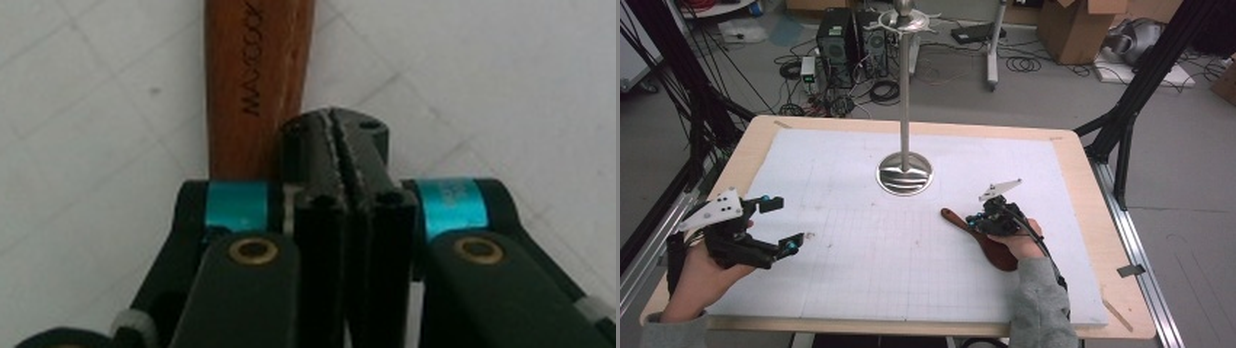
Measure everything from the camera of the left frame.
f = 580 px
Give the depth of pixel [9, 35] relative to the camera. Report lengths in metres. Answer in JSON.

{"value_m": 0.124}

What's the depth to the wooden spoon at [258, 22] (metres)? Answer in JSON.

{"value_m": 0.114}

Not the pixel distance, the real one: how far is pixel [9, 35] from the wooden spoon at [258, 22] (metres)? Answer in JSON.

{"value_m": 0.058}

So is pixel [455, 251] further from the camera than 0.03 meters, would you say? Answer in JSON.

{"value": true}

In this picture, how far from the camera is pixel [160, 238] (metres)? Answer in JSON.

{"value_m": 0.107}

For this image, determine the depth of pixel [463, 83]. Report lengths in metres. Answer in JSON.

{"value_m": 0.116}

